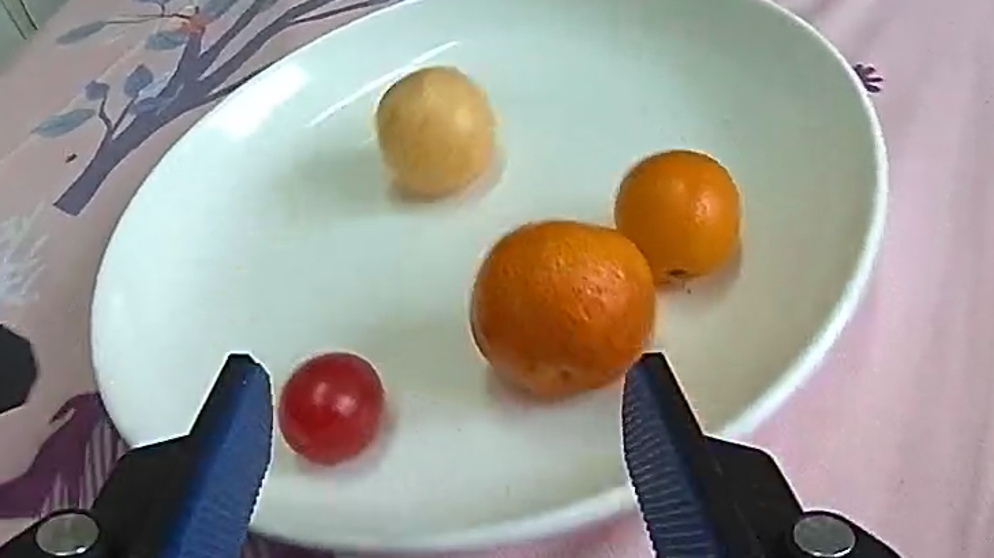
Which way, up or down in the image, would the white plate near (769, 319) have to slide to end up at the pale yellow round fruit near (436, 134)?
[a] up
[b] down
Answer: a
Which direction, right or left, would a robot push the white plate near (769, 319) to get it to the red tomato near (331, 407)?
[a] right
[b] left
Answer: b
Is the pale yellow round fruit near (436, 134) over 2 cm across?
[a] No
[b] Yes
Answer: b
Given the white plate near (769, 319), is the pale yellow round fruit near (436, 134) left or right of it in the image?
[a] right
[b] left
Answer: b
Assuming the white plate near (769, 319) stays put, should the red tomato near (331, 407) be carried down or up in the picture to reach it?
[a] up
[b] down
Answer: a
